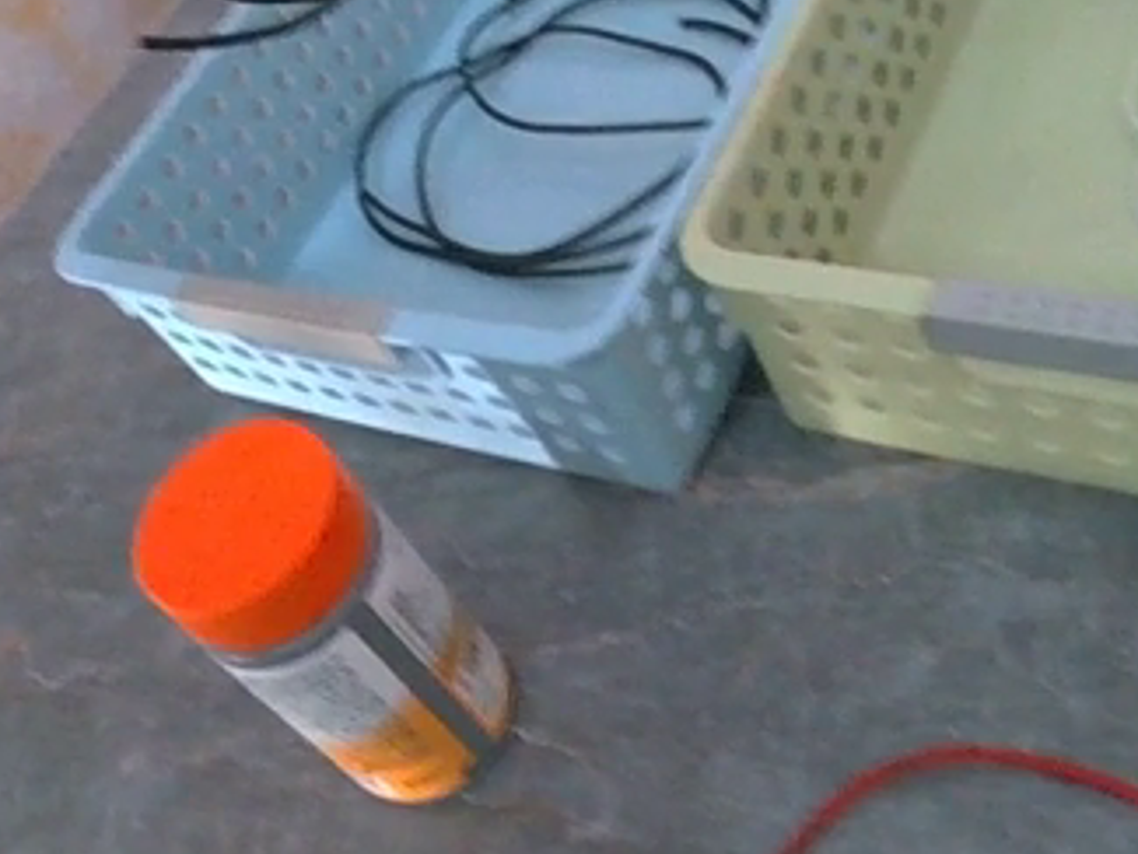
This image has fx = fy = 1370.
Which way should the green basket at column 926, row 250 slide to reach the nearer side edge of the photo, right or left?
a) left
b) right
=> b) right
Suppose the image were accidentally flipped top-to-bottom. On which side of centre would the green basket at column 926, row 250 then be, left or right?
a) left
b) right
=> b) right
